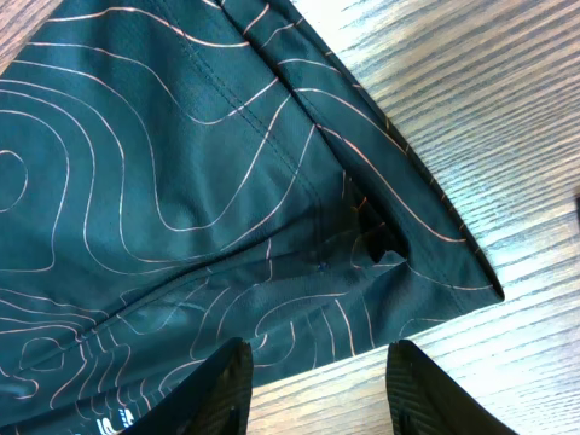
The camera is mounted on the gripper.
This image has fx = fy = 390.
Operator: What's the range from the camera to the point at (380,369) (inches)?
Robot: It's roughly 8.7 inches from the lens.
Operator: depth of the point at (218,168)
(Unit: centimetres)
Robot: Roughly 16.3 centimetres from the viewpoint.
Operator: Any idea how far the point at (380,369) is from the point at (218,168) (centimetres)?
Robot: 14.6 centimetres
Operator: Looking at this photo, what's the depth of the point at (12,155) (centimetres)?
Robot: Maybe 17.9 centimetres.
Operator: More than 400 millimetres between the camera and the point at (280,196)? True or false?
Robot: false
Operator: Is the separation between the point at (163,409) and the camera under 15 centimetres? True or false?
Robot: true
